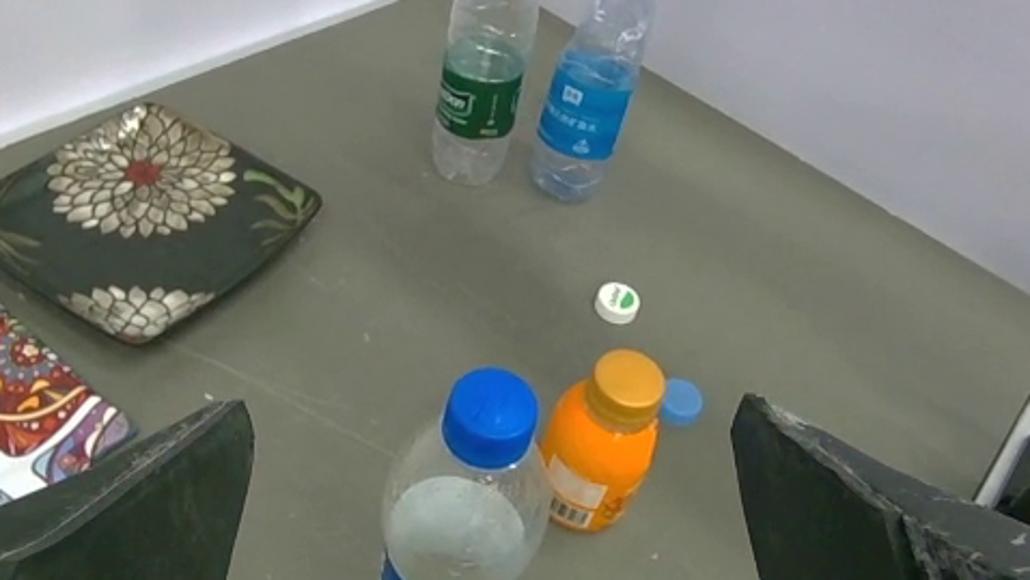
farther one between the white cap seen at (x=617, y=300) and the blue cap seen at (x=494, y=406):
white cap
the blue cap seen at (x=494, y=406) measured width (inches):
1.1
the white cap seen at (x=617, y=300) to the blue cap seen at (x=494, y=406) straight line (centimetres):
38.0
